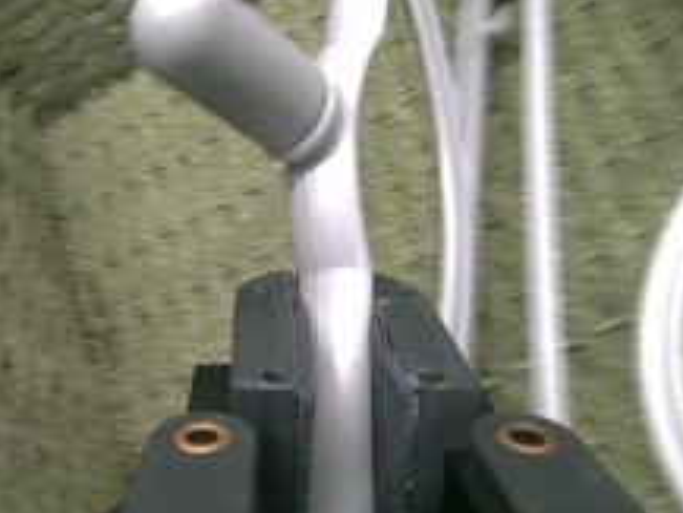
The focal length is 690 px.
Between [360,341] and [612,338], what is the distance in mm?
129

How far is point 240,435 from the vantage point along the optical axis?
7.1 cm

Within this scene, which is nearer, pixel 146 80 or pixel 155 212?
pixel 155 212

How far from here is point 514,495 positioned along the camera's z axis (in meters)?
0.065

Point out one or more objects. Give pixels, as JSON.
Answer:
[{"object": "grey hanger", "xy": [341, 247]}]

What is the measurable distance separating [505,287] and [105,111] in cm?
17.1

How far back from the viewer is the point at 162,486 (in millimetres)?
62

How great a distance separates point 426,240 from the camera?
22.2cm

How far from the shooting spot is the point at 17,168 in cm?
23.8

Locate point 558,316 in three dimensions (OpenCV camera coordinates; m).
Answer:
(0.061, 0.017, 0.204)

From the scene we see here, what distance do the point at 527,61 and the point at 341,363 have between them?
177 mm

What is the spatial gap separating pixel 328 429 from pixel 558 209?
0.494 ft

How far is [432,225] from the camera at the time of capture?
224 millimetres

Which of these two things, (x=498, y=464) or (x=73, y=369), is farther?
(x=73, y=369)

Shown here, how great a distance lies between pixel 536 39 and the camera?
0.239 meters

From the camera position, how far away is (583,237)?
212 millimetres

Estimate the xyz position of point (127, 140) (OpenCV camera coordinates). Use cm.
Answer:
(-8.5, -4.6, 26.4)

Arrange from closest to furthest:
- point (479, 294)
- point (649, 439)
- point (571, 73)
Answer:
point (649, 439), point (479, 294), point (571, 73)
